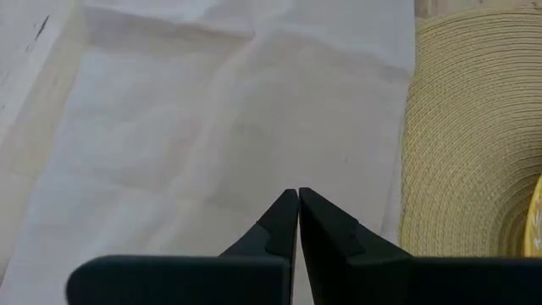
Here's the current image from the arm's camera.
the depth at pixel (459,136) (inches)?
7.4 inches
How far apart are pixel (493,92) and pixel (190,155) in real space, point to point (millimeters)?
217 millimeters
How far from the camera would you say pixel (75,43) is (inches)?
7.6 inches
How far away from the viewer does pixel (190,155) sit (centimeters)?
18.0 centimeters
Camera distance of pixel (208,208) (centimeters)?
17.4 centimeters
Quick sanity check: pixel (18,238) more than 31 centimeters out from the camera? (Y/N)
N
